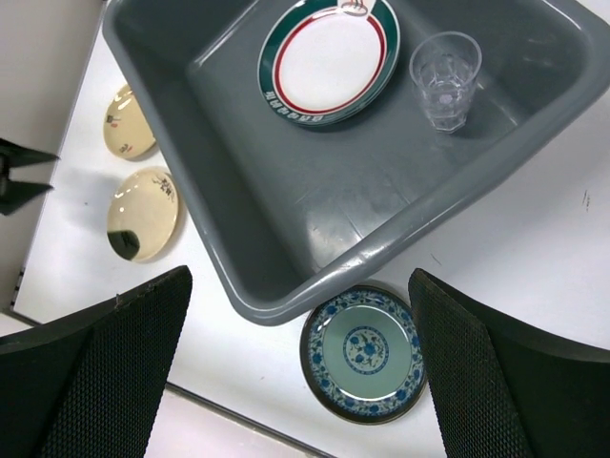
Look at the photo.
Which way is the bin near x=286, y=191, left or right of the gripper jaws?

left

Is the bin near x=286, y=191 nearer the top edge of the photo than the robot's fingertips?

yes

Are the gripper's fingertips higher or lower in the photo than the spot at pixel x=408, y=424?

higher

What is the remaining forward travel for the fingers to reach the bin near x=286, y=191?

28.3cm

